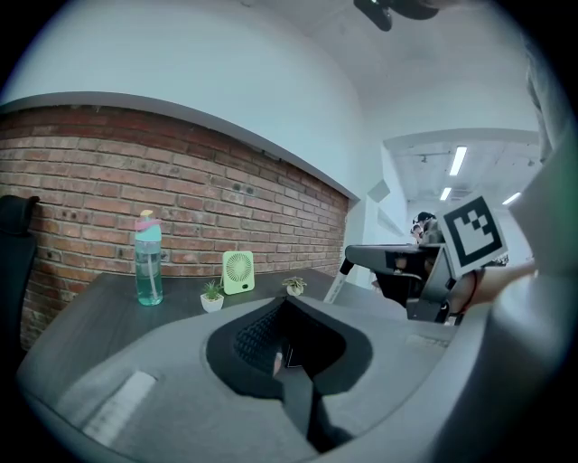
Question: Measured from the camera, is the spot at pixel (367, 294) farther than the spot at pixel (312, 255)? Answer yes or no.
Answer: No.

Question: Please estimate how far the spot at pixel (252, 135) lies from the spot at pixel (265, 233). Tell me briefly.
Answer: Around 51.1 cm, point to point.

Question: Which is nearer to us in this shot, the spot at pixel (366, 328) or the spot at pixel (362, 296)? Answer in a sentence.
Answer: The spot at pixel (366, 328) is in front.

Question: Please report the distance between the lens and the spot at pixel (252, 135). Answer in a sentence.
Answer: It's roughly 53.5 cm from the lens.

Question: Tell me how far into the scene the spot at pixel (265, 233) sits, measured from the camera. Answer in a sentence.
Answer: I'd say 77.0 cm.

